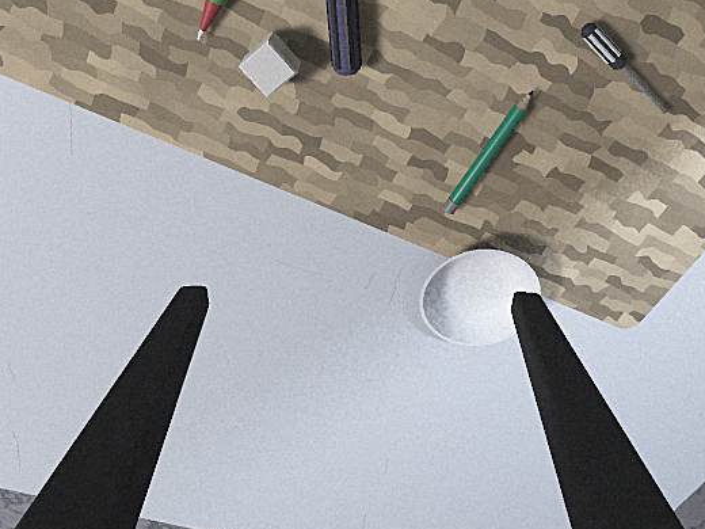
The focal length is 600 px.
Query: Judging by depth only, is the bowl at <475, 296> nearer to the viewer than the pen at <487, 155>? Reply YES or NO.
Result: NO
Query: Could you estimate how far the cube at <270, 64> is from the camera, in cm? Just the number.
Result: 40.2
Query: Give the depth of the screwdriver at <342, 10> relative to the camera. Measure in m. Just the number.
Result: 0.388
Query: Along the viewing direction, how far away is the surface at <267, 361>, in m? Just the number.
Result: 0.593
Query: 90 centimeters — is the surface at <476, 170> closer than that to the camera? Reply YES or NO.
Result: YES
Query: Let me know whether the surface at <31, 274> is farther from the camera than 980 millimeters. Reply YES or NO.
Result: NO
